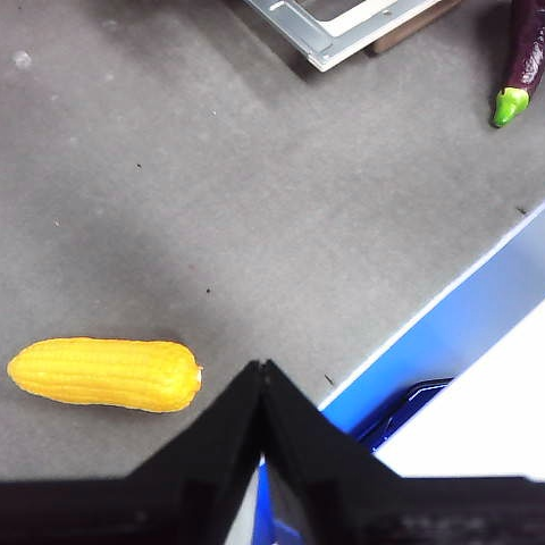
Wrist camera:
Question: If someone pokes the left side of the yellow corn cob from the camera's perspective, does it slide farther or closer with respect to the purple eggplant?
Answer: closer

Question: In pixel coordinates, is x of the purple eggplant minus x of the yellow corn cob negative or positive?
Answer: positive

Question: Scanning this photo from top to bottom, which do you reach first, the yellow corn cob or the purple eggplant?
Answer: the purple eggplant

